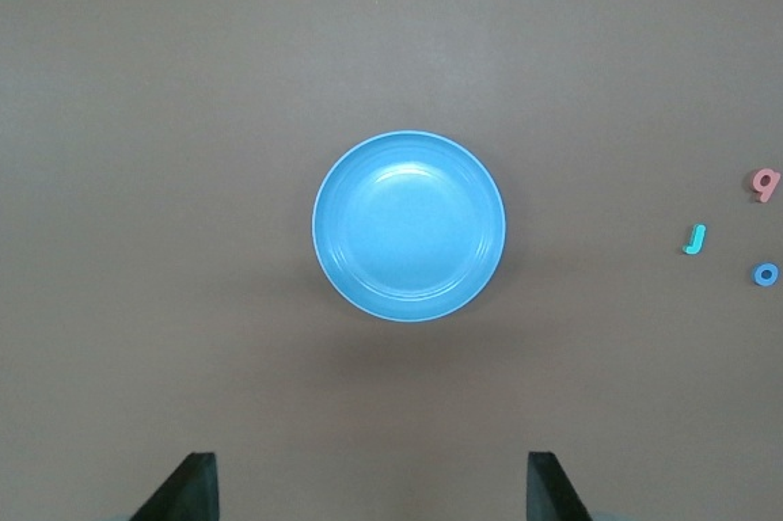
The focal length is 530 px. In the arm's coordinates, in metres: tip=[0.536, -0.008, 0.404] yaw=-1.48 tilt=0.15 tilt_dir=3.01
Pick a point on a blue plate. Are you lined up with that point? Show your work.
Blue plate: at (407, 215)
Going straight down, the gripper lands at: (409, 233)
Error right in the image ≈ -0.002 m
Error up in the image ≈ 0.020 m
Image right, in the arm's axes = (cos(yaw), sin(yaw)) = (cos(-1.48), sin(-1.48)) = (0.091, -0.996)
Image up, in the arm's axes = (-sin(yaw), cos(yaw)) = (0.996, 0.091)
Move = error right * image right + error up * image up = -0.002 * (0.091, -0.996) + 0.020 * (0.996, 0.091) = (0.020, 0.004) m
Goal = tip + move = (0.536, -0.008) + (0.020, 0.004) = (0.556, -0.004) m
Length of the move = sqrt(0.020^2 + 0.004^2) = 0.02040 m
Lined up (within 0.02 m)? 0.02040 >= 0.02, so no
